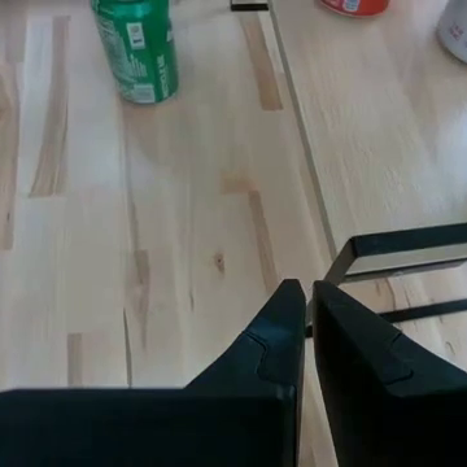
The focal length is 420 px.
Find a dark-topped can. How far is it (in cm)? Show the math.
Location: (132, 20)
Edges: (107, 54), (173, 45)
Span in pixels = sqrt((173 - 107)^2 + (54 - 45)^2) = 67 px
True span ≈ 5.8 cm
Distance from the camera = focal length * true span / span in pixels = 420 * 5.8 / 67 = 36.4 cm
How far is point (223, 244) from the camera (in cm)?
38.1
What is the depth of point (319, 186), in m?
0.248
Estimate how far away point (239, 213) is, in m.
0.396
